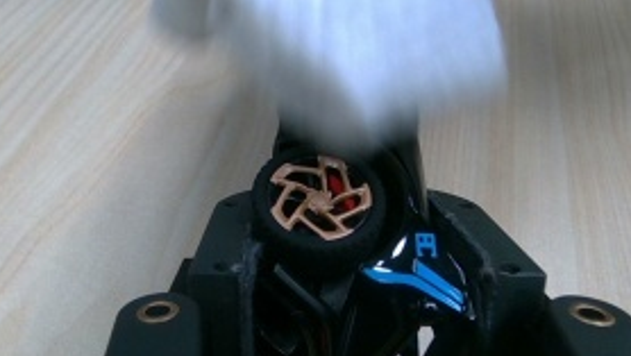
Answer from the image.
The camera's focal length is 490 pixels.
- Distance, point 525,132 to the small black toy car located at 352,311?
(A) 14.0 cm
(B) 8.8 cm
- (A) 14.0 cm
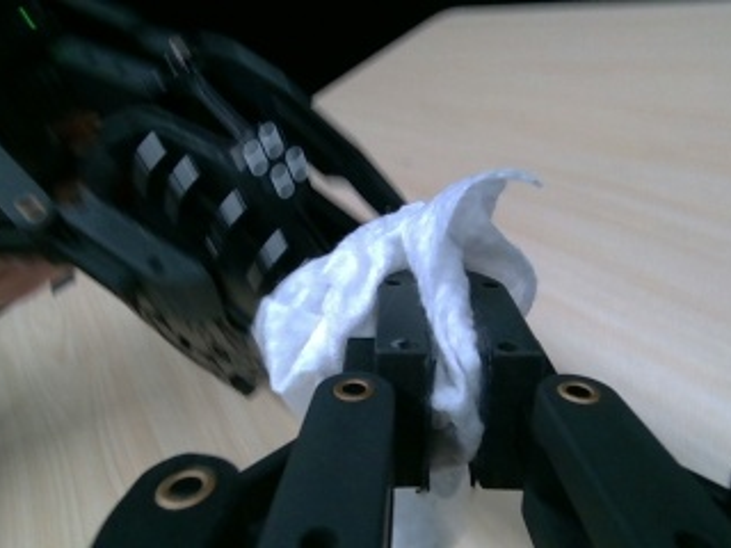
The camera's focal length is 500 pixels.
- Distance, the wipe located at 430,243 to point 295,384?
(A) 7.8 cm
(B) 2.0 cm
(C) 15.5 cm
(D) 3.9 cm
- (D) 3.9 cm
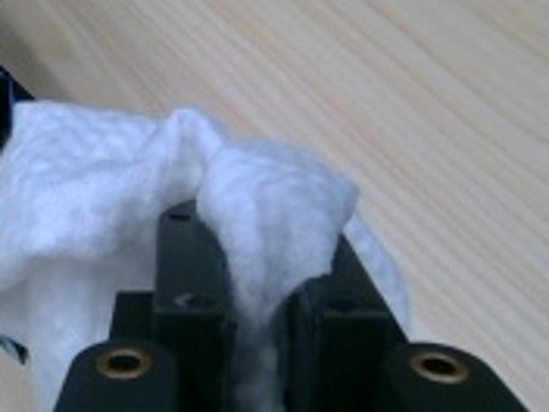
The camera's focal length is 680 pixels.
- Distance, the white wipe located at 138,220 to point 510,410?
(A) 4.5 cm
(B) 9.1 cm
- (A) 4.5 cm
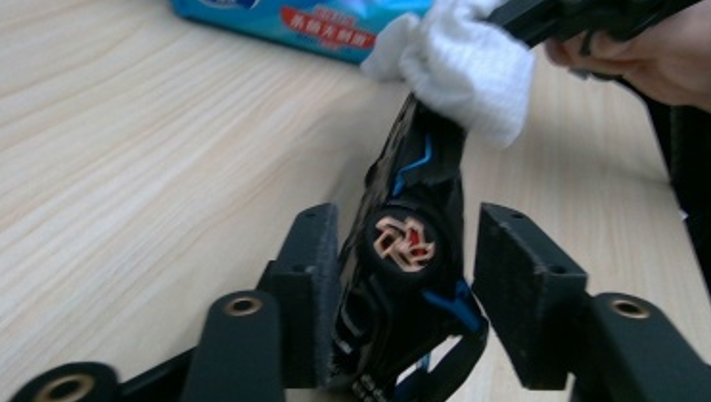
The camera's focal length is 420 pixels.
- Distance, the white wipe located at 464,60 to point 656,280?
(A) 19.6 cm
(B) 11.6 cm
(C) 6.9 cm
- (A) 19.6 cm
